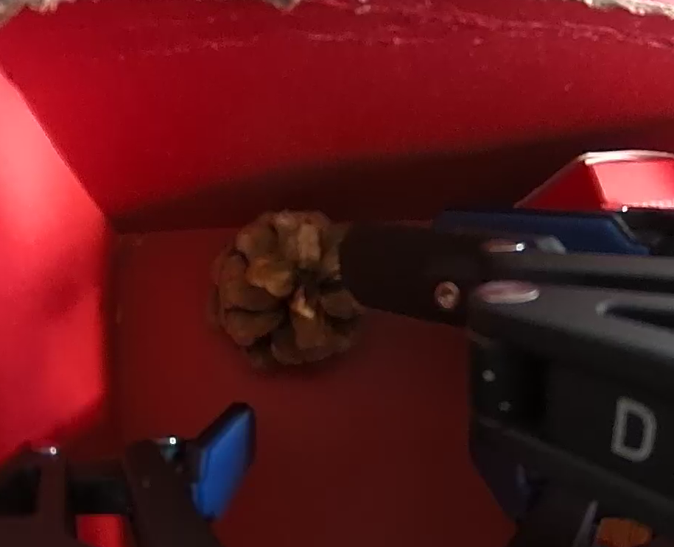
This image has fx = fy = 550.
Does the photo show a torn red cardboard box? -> Yep
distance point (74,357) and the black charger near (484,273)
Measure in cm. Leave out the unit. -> Can't see any black charger
